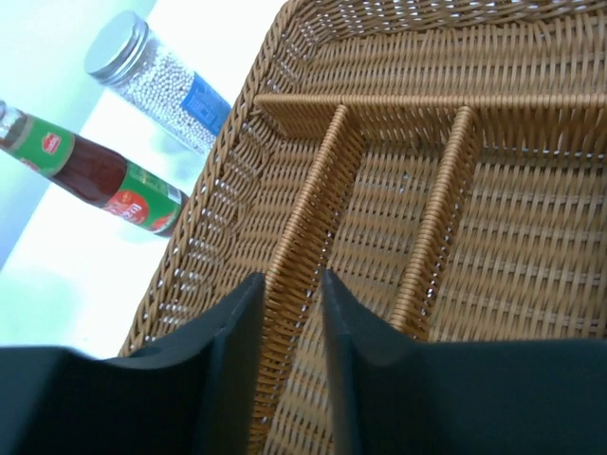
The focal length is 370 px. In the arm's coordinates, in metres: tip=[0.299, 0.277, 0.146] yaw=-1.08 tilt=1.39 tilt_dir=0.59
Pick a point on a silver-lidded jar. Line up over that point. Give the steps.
Silver-lidded jar: at (129, 61)
Going straight down, the gripper lands at: (386, 335)
Error right in the picture ≈ -0.126 m
Error up in the picture ≈ 0.185 m
Picture right, in the arm's axes = (cos(yaw), sin(yaw)) = (cos(-1.08), sin(-1.08)) = (0.471, -0.882)
Picture up, in the arm's axes = (-sin(yaw), cos(yaw)) = (0.882, 0.471)
Move = error right × picture right + error up × picture up = -0.126 × (0.471, -0.882) + 0.185 × (0.882, 0.471) = (0.104, 0.198) m
New position = tip + move = (0.299, 0.277) + (0.104, 0.198) = (0.403, 0.475) m
Distance to move = √(0.104² + 0.198²) = 0.224 m
Lined up before moving (within 0.02 m)? 0.224 ≥ 0.02, so no
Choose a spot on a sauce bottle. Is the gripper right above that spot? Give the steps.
Sauce bottle: at (82, 166)
Going straight down, the gripper lands at: (386, 335)
Error right in the picture ≈ -0.199 m
Error up in the picture ≈ 0.136 m
Picture right, in the arm's axes = (cos(yaw), sin(yaw)) = (cos(-1.08), sin(-1.08)) = (0.471, -0.882)
Picture up, in the arm's axes = (-sin(yaw), cos(yaw)) = (0.882, 0.471)
Move = error right × picture right + error up × picture up = -0.199 × (0.471, -0.882) + 0.136 × (0.882, 0.471) = (0.026, 0.240) m
New position = tip + move = (0.299, 0.277) + (0.026, 0.240) = (0.325, 0.517) m
Distance to move = √(0.026² + 0.240²) = 0.241 m
Lined up (within 0.02 m)? 0.241 ≥ 0.02, so no
